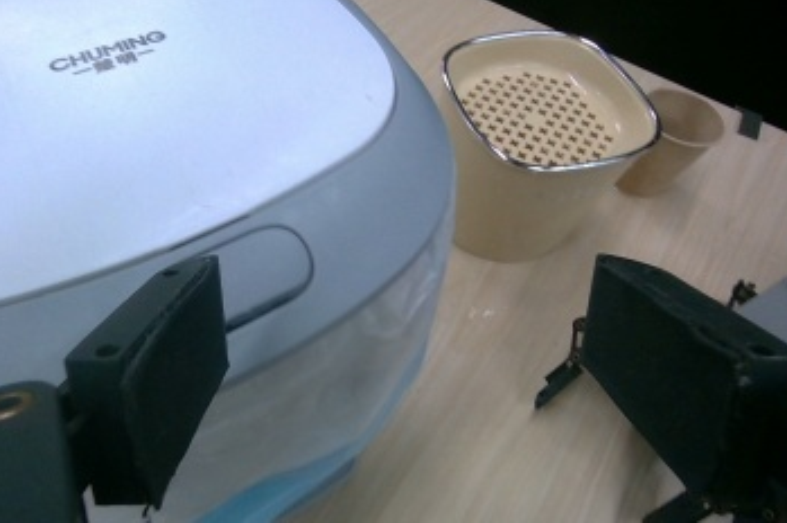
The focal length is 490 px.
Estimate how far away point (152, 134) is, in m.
0.144
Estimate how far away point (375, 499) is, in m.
0.324
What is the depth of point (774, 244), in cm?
45.3
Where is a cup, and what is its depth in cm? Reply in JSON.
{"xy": [693, 125], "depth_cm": 44.2}
